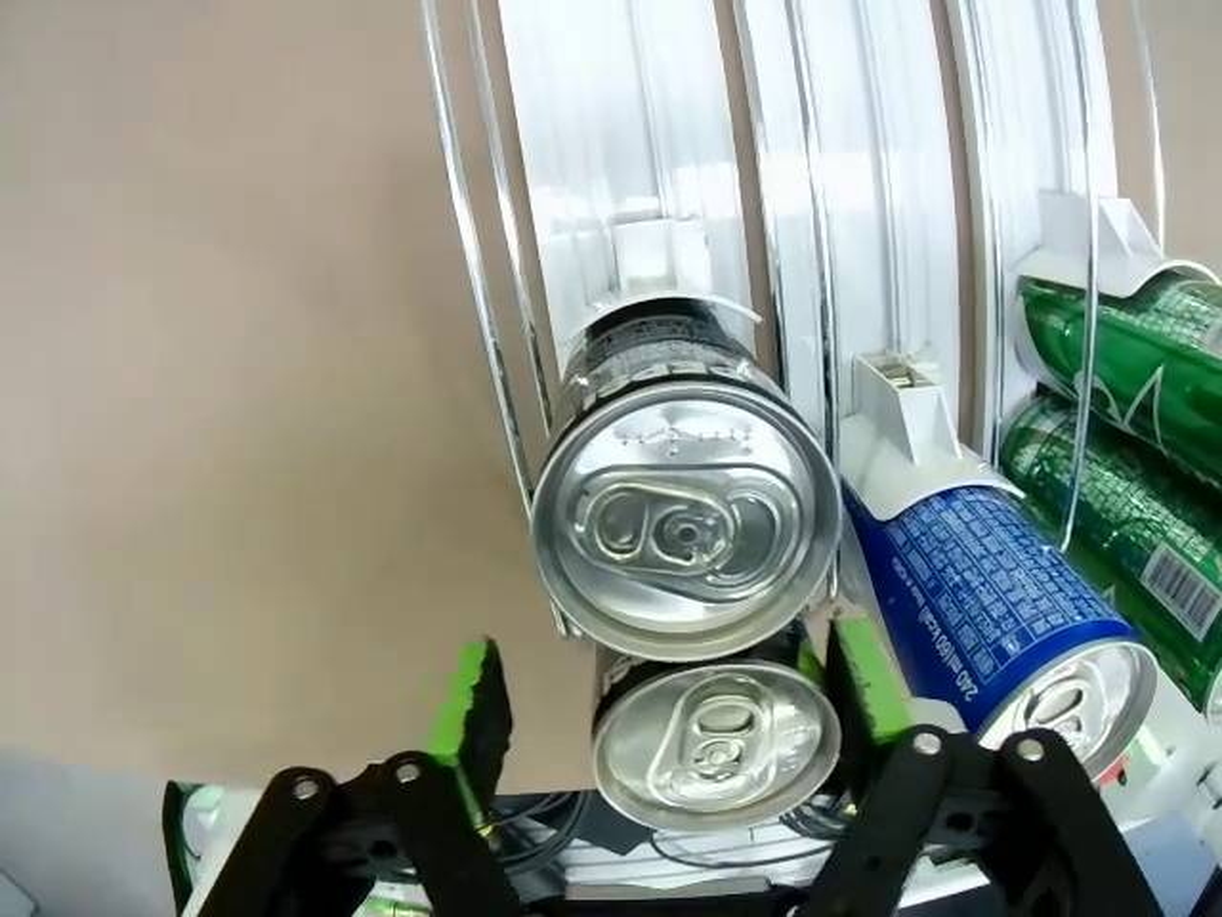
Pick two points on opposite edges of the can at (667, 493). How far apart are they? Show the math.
True span ≈ 5.1 cm
Edges: (548, 593), (784, 395)
Span in pixels = √((784 - 548)² + (593 - 395)²) = 308 px
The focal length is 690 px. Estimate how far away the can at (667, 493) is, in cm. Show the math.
Distance from the camera = focal length · true span / span in pixels = 690 · 5.1 / 308 = 11.4 cm
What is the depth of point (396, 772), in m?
0.106
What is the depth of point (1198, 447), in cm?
12.8
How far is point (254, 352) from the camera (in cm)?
22.7
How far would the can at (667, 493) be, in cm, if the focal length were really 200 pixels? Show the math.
Distance from the camera = focal length · true span / span in pixels = 200 · 5.1 / 308 = 3.3 cm
